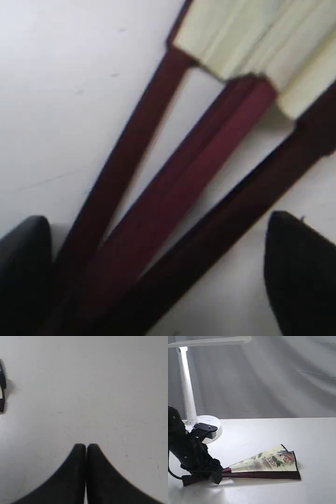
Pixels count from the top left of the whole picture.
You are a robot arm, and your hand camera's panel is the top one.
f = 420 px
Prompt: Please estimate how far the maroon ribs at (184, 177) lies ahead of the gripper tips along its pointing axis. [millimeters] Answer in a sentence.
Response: Moving straight along its axis, the tool tip reaches the level of the maroon ribs at (184, 177) after 16 millimeters.

